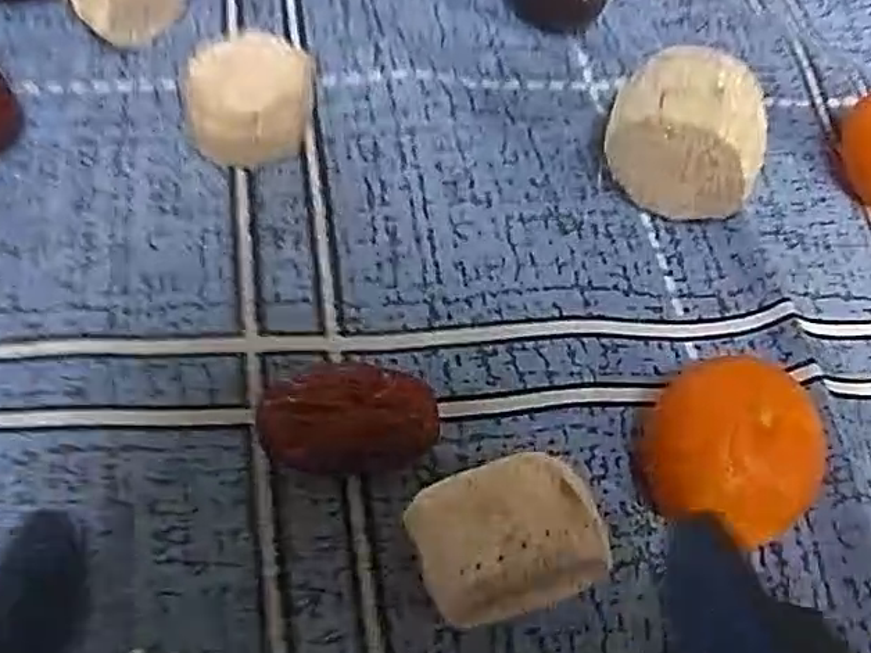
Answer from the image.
> If the arm must grab whichever item is horizontally nearer the right edge of the image, which does it take, the red date or the mandarin at x=731, y=448?
A) the mandarin
B) the red date
A
> After the wrist spins the camera half a turn around its viewing axis, where would the mandarin at x=731, y=448 be relative to the red date: right or left?
A) right
B) left
B
